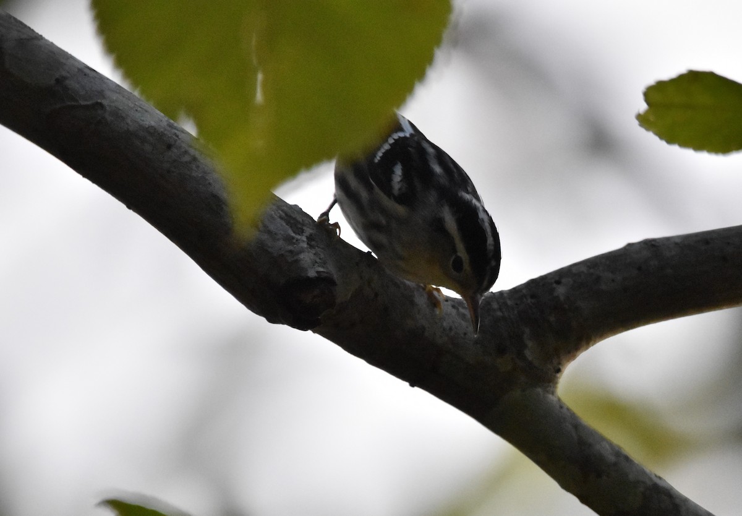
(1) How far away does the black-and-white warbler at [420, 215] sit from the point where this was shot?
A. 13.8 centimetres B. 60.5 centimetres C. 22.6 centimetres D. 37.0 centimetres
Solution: D
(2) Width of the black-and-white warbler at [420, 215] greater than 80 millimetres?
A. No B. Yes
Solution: A
